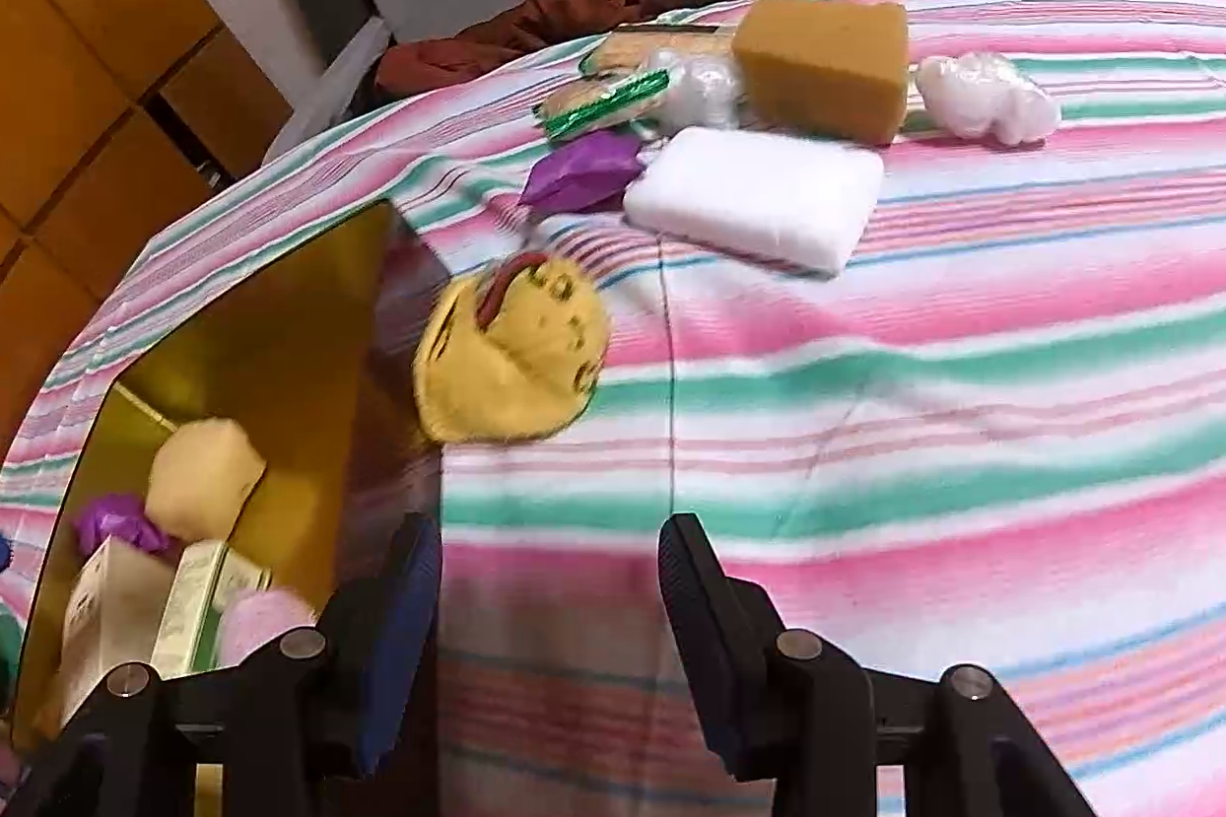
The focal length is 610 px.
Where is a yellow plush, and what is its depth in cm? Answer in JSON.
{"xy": [513, 357], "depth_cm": 19.7}
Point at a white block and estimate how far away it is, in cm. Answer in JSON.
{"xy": [759, 196], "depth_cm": 20.8}
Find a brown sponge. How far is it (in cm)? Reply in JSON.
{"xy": [823, 68], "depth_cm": 20.8}
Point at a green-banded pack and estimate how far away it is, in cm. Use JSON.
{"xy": [612, 98], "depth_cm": 25.4}
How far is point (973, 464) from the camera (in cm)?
13.9
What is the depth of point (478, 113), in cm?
40.3
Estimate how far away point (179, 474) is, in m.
0.260
